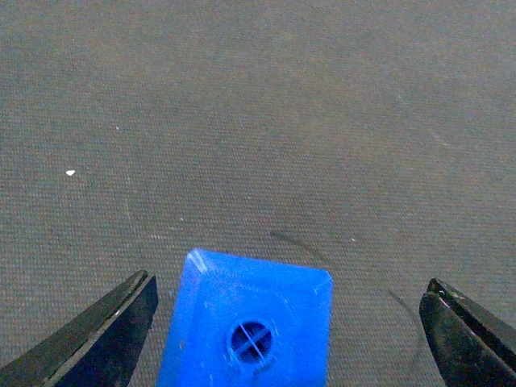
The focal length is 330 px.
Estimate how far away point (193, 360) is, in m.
0.082
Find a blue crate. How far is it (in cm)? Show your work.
Location: (250, 326)
Endpoints: (172, 317), (329, 330)
Span in the image = sqrt((329 - 172)^2 + (330 - 317)^2) = 158 px
Physical span: about 4.3 cm
Depth = focal length * physical span / span in the image = 330 * 4.3 / 158 = 9.0 cm
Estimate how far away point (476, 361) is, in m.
0.074
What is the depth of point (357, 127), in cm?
20.0
